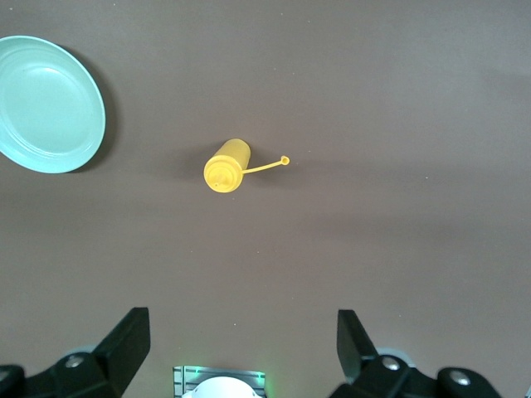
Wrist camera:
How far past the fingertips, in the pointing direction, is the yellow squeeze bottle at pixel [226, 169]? 22.7 cm
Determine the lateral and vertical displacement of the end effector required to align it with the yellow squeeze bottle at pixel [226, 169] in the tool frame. Left 3.6 cm; up 7.1 cm
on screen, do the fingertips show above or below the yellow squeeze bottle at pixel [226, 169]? Below
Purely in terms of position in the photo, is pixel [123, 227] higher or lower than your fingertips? Higher
